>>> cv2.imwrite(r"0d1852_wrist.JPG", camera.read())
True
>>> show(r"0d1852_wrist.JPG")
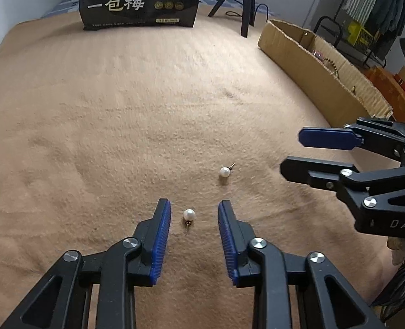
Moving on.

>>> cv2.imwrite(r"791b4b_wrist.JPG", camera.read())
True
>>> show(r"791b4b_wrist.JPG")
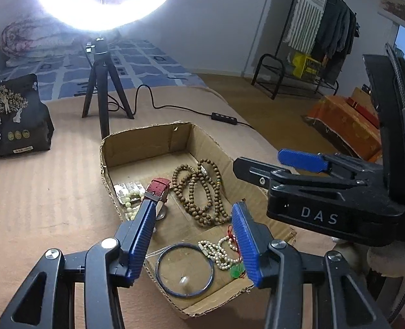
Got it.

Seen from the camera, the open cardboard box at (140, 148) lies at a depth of 312mm.
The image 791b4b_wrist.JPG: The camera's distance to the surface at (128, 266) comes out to 68mm.
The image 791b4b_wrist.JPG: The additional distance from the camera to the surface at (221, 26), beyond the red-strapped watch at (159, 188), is 1287mm.
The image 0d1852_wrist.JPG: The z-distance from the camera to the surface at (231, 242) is 84mm.
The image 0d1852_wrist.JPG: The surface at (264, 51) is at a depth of 323mm.
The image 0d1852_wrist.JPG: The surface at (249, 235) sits 88mm from the camera.
